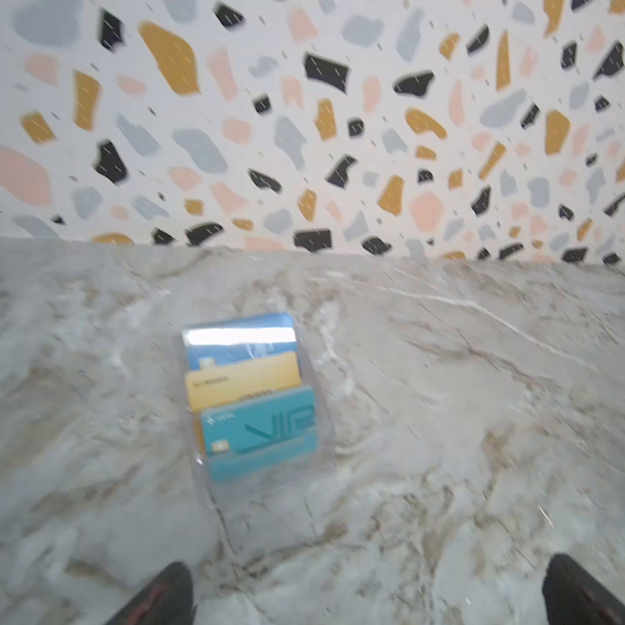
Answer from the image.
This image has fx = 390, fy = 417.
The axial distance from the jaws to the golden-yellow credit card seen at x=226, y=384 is twenty centimetres.
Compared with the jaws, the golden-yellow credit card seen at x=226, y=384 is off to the left.
